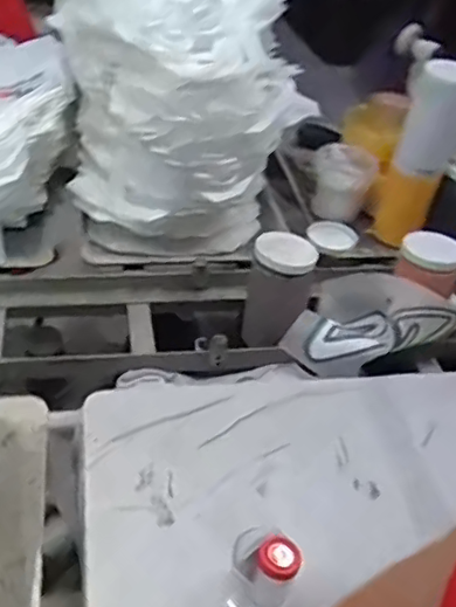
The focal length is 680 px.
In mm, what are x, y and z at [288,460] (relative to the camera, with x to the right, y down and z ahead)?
(78, 205, 901)

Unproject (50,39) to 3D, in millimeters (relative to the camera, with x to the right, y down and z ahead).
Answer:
(-375, -560, 1401)

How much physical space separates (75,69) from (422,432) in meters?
0.862

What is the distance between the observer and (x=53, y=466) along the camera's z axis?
995 mm

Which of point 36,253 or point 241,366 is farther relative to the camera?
point 36,253

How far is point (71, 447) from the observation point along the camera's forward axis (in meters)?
0.988

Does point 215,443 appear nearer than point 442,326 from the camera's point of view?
Yes

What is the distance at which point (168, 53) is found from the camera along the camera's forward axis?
101.1cm

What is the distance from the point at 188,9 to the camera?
100.2 cm

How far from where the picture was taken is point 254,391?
3.401 ft

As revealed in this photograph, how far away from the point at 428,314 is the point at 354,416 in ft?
0.698

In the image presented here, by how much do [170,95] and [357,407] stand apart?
1.749ft

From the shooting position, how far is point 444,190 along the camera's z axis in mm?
1294

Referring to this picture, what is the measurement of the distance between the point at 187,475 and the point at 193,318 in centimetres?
37.7

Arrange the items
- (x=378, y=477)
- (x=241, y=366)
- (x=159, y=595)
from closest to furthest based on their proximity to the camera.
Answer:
(x=159, y=595) < (x=378, y=477) < (x=241, y=366)

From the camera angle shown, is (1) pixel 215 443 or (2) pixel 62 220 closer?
(1) pixel 215 443

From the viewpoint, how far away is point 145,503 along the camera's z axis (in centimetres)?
83.3

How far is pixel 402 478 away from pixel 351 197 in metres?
0.614

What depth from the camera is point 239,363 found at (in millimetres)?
1046

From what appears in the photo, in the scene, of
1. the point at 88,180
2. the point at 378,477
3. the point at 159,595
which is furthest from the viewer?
the point at 88,180

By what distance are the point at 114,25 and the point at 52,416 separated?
0.584 m

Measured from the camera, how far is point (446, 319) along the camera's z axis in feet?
3.533

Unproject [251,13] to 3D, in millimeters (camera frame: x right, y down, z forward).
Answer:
(39, -475, 1104)
